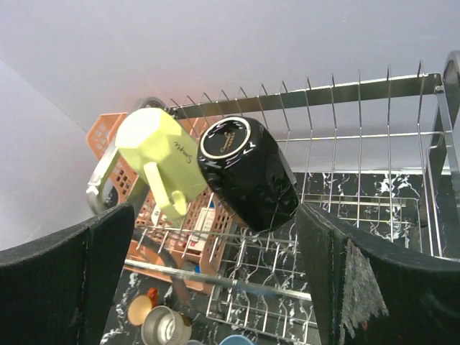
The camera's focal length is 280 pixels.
[request] Is more or less of the pale yellow mug seen at (x=154, y=144) found on the photo's right half than on its left half?
Options: less | more
[reply] less
[request] If the gripper were lined up over the pale yellow mug seen at (x=154, y=144) but meant to reach the black mug seen at (x=243, y=165), which way should it shift in the image, right or left?
Options: right | left
[reply] right
